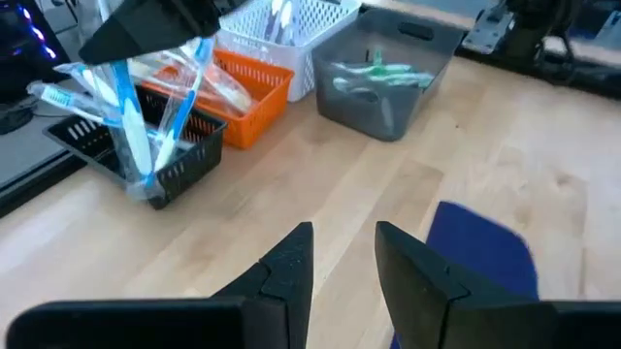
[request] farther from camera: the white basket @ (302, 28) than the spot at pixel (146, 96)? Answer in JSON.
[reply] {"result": true}
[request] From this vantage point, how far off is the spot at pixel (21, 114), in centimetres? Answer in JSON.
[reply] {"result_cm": 170.7}
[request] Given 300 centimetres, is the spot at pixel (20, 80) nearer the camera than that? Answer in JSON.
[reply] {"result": true}
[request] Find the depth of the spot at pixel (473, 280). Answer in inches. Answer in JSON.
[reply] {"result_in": 2.6}
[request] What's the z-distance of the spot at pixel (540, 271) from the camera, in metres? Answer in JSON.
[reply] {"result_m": 0.274}
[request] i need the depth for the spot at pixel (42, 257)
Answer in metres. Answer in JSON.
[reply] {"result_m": 0.277}
